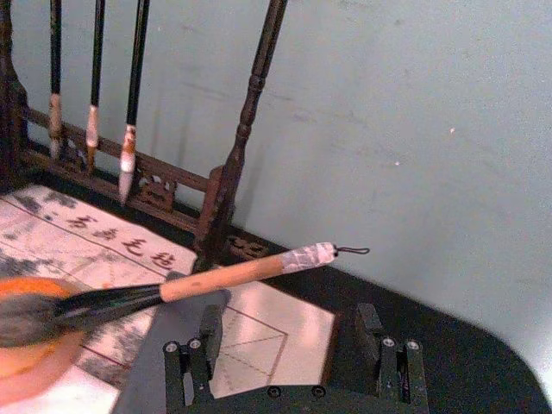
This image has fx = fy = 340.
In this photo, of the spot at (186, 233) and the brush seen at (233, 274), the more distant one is the spot at (186, 233).
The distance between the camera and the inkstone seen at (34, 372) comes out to 21.6 centimetres.
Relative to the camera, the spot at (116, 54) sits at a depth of 43.4 centimetres.
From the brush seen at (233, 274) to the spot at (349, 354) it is 17.5 centimetres.
